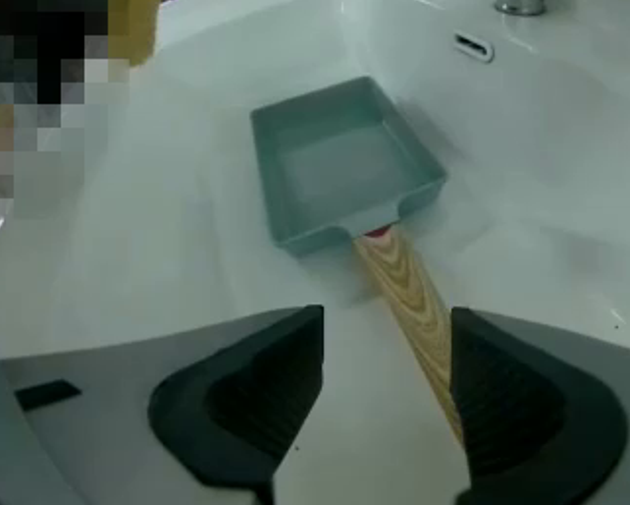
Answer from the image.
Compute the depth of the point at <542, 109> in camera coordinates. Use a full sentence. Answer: Along the camera's viewing axis, the point at <542, 109> is 0.153 m out.
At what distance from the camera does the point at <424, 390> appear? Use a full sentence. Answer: As far as I can tell, the point at <424, 390> is 0.196 m from the camera.
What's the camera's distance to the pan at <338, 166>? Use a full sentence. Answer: The estimated depth of the pan at <338, 166> from the camera is 0.311 m.
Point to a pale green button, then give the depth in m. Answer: I don't see the pale green button anywhere in the frame.
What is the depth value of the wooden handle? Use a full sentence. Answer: Relative to the camera, the wooden handle sits at a depth of 0.170 m.
